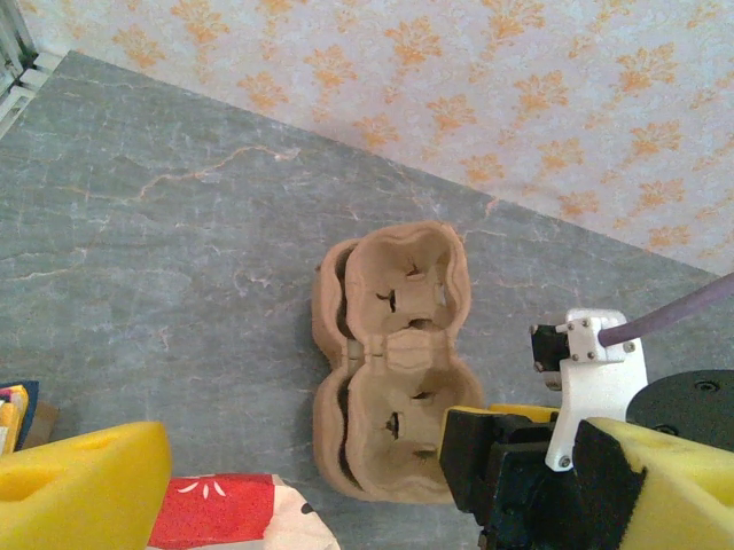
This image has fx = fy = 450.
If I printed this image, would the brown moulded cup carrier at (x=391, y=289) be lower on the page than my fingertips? no
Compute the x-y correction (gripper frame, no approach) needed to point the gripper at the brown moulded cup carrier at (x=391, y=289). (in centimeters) right by 2.1 centimeters and down by 11.3 centimeters
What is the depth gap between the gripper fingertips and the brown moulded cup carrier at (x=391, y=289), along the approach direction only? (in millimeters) 286 millimeters
